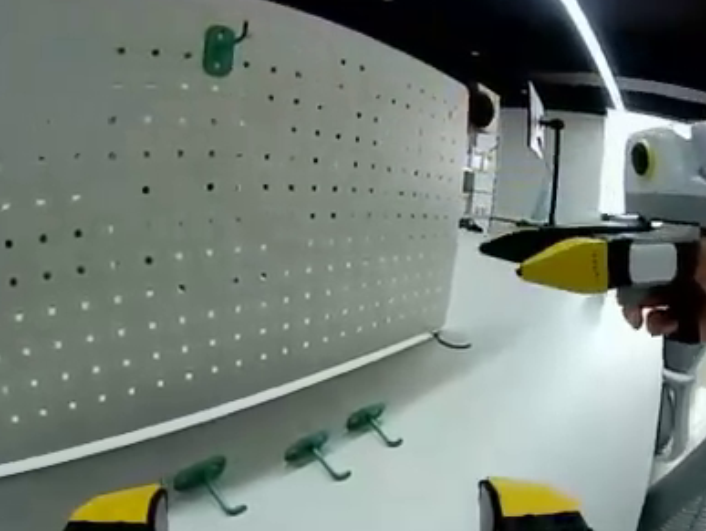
Let me know the depth of the pegboard at (x=134, y=210).
A: 24.0 centimeters
B: 44.6 centimeters
Answer: A: 24.0 centimeters
Let me know the depth of the spot at pixel (x=562, y=391).
A: 140.2 centimeters
B: 256.9 centimeters
C: 76.5 centimeters
D: 41.7 centimeters
Answer: D: 41.7 centimeters
Let me know the depth of the spot at pixel (x=562, y=64).
A: 381.9 centimeters
B: 1808.2 centimeters
C: 831.0 centimeters
Answer: A: 381.9 centimeters
Let me know the depth of the spot at pixel (x=119, y=62).
A: 5.2 centimeters
B: 8.2 centimeters
C: 20.4 centimeters
D: 12.9 centimeters
Answer: C: 20.4 centimeters
